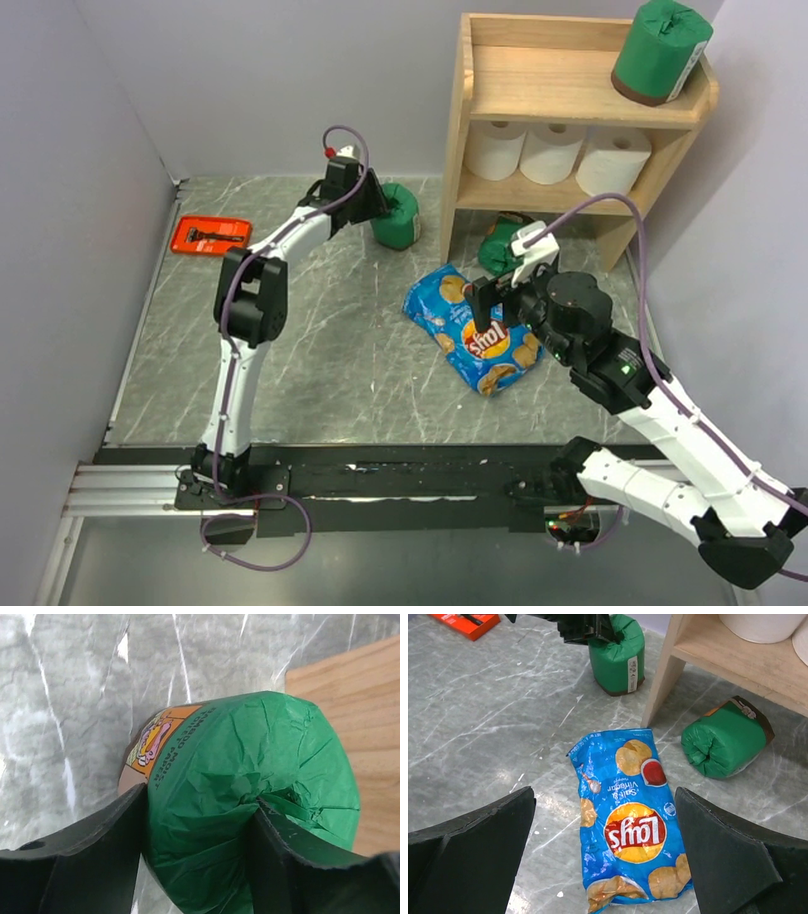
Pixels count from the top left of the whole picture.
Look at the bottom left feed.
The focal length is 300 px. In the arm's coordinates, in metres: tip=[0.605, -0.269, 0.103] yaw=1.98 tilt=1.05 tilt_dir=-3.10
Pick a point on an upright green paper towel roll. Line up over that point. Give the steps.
Upright green paper towel roll: pixel (246, 787)
Going straight down, the gripper lands at: (143, 788)
Error right in the image ≈ -0.003 m
Error up in the image ≈ 0.005 m
Image right, in the arm's axes = (cos(yaw), sin(yaw)) = (cos(1.98), sin(1.98)) = (-0.398, 0.917)
Image up, in the arm's axes = (-sin(yaw), cos(yaw)) = (-0.917, -0.398)
Move = error right × image right + error up × image up = -0.003 × (-0.398, 0.917) + 0.005 × (-0.917, -0.398) = (-0.003, -0.005) m
New position = tip + move = (0.605, -0.269) + (-0.003, -0.005) = (0.602, -0.274) m
Distance to move = √((-0.003)² + (-0.005)²) = 0.006 m
Lined up already (within 0.02 m)? 0.006 < 0.02, so yes
